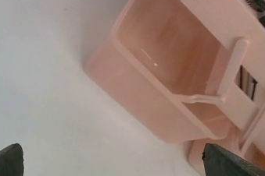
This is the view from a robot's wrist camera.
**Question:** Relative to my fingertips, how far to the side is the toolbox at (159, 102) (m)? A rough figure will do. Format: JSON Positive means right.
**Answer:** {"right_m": 0.06}

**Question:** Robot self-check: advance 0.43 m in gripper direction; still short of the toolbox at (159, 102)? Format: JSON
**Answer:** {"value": false}

